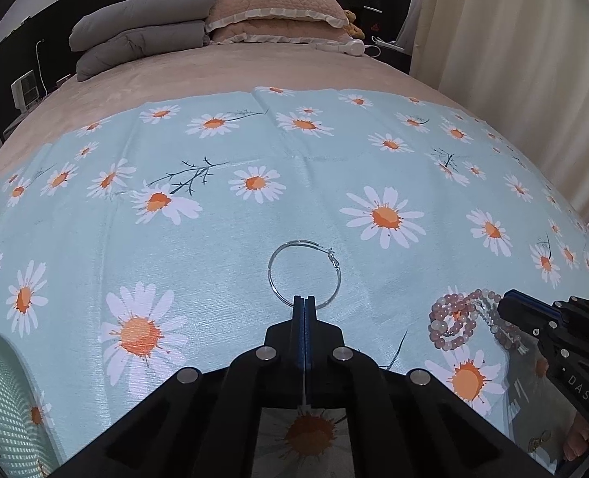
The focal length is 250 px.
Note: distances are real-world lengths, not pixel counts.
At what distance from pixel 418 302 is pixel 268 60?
67.3 centimetres

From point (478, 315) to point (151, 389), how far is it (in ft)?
0.695

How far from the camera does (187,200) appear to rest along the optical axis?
171mm

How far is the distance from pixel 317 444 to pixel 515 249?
0.852 feet

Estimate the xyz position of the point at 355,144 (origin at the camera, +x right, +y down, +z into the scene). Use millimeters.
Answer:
(66, -103, 253)

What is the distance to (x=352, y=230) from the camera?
173 millimetres

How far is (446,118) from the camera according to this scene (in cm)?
40.3

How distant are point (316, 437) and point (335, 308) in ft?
0.237

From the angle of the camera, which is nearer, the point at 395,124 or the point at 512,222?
the point at 512,222

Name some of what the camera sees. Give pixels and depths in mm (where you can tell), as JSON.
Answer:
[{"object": "pink bead strand", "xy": [453, 323]}, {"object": "silver hoop", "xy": [304, 273]}, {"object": "daisy cloth", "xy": [222, 230], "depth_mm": 158}]

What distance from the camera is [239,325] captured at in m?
0.122

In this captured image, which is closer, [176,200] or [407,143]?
[176,200]

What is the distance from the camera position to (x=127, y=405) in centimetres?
8.4

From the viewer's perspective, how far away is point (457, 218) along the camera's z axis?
0.202 metres

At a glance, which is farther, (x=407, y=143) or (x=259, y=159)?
(x=407, y=143)

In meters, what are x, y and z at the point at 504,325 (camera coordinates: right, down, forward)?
(0.163, 0.068, 0.135)

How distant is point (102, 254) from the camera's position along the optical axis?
13.5cm

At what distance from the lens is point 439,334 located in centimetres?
13.0
